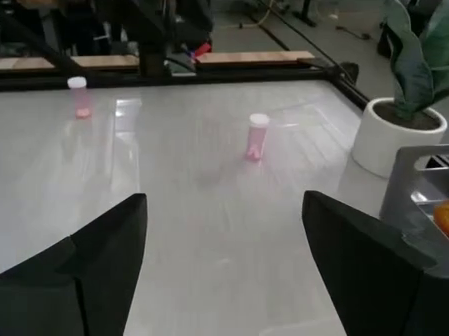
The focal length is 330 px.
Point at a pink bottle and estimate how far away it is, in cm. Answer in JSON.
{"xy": [259, 120], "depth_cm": 42.5}
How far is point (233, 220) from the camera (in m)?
0.359
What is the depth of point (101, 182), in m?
0.404
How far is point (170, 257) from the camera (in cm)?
31.7
